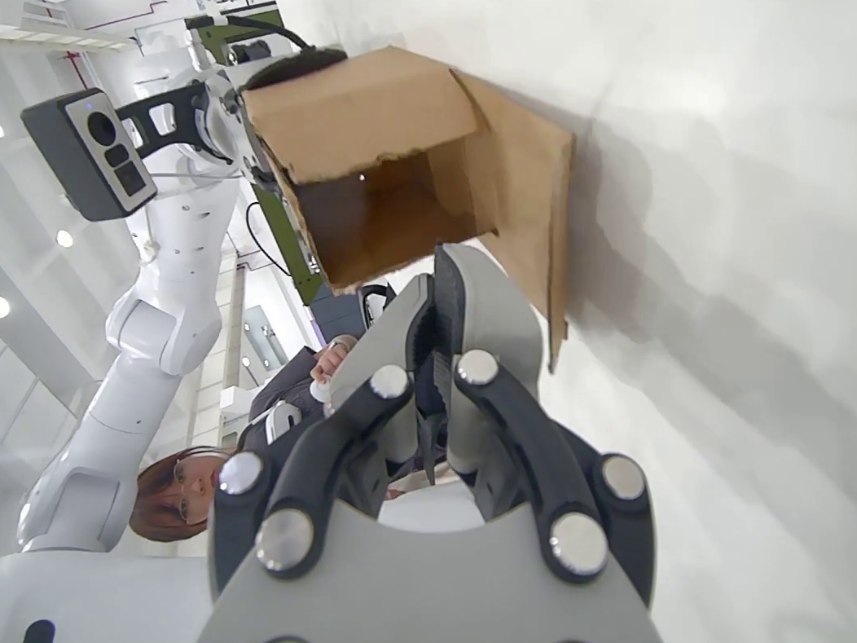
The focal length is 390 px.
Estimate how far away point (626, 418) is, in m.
0.131
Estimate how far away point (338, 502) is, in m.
0.063
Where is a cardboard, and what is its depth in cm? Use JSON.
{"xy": [393, 152], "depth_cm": 13.5}
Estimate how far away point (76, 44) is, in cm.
510.6
